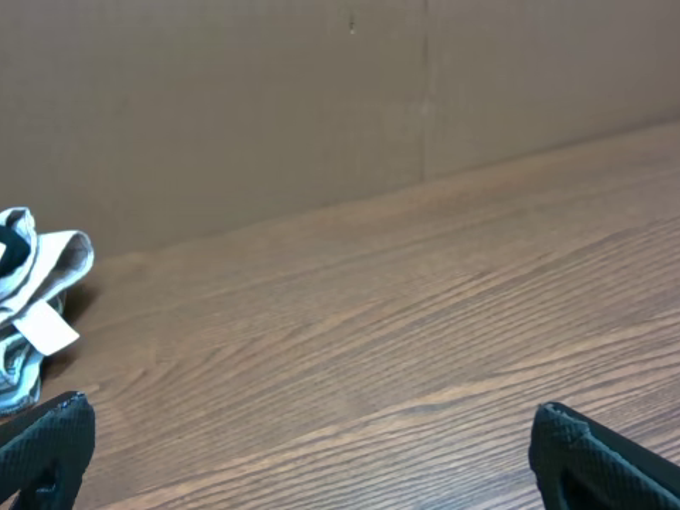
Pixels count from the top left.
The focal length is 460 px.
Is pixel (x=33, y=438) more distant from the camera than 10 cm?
no
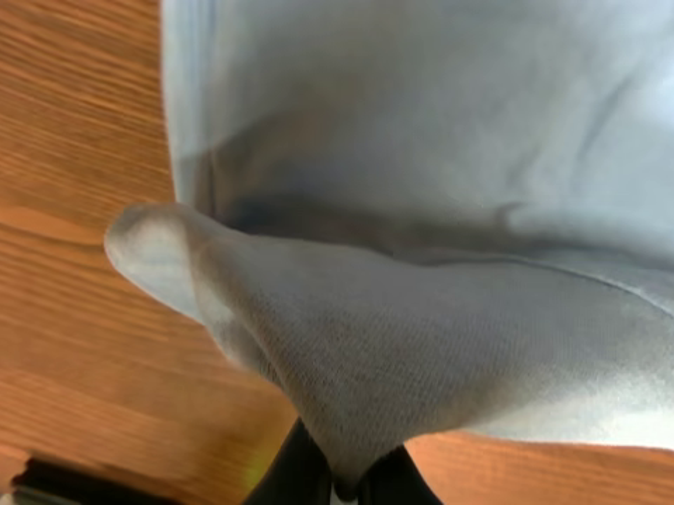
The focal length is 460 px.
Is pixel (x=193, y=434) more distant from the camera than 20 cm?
yes
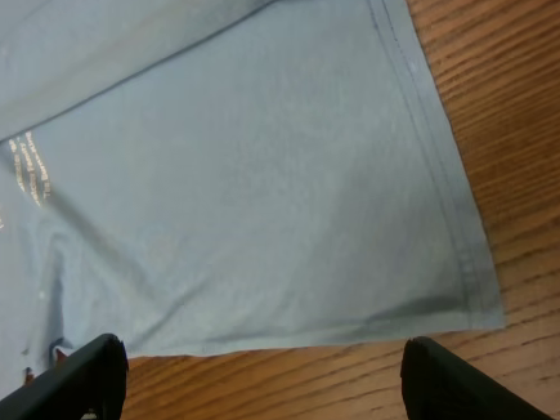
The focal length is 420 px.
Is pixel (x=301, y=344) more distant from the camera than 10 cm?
yes
